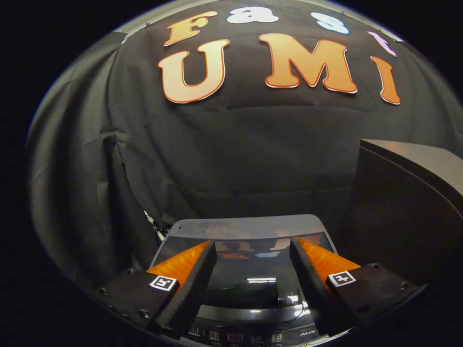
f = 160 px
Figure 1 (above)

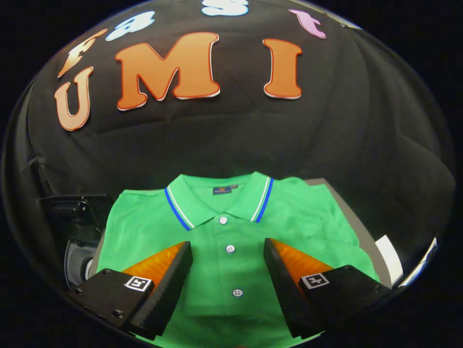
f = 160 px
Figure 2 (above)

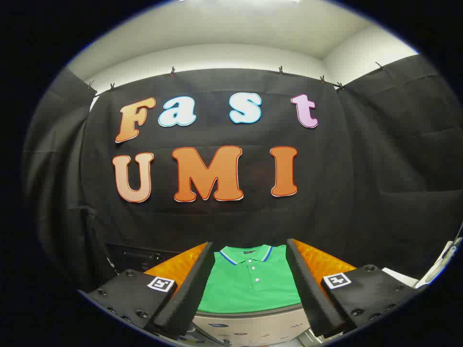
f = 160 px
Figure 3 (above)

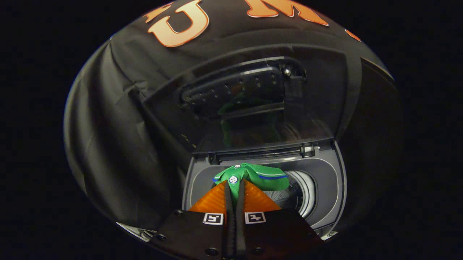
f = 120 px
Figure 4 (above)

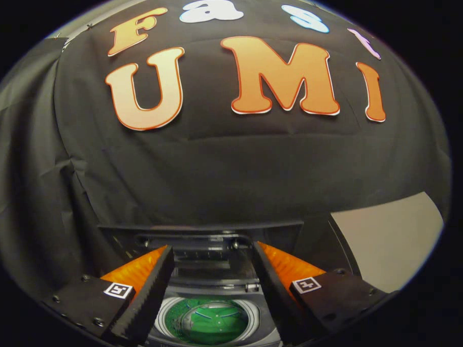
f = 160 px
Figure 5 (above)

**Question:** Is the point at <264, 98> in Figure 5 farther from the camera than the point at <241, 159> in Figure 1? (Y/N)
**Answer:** N

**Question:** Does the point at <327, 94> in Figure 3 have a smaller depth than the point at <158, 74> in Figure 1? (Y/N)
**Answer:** N

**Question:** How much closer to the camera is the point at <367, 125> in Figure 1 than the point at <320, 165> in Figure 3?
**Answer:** 455mm

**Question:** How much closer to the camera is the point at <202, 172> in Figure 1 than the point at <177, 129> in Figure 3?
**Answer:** 183mm

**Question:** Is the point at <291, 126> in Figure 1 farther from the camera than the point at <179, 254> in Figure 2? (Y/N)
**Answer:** Y

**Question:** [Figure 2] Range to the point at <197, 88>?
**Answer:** 475mm

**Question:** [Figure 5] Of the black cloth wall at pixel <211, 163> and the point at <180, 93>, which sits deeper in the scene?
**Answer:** the black cloth wall at pixel <211, 163>

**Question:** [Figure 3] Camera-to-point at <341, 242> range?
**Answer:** 865mm

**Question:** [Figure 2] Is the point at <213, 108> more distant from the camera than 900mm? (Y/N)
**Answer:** N

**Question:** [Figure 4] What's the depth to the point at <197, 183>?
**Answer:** 274mm

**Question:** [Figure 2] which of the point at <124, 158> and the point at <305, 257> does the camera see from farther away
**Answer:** the point at <124, 158>

